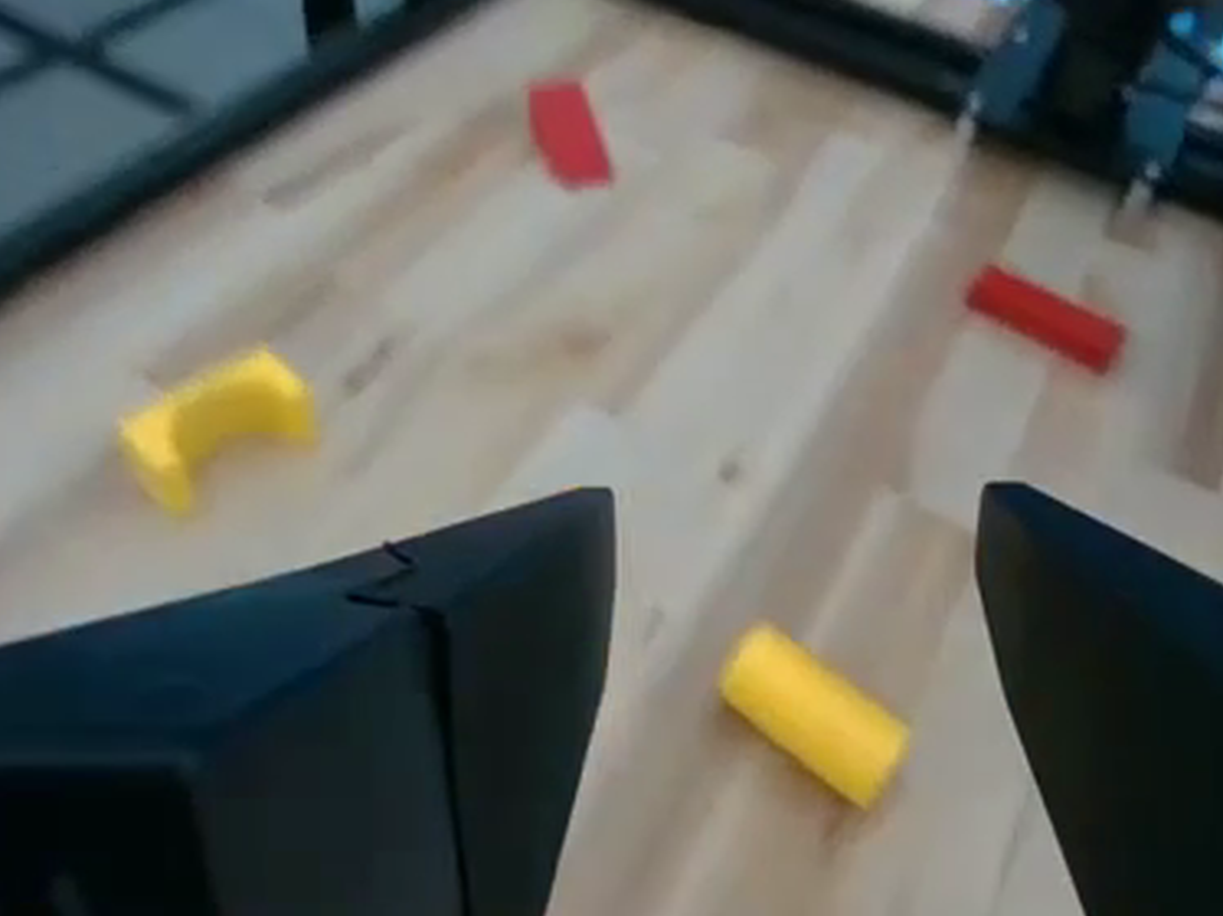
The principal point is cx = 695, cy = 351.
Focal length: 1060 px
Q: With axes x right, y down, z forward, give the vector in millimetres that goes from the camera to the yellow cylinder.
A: (37, 117, 341)
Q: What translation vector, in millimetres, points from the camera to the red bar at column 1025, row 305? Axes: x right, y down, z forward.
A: (162, -22, 525)
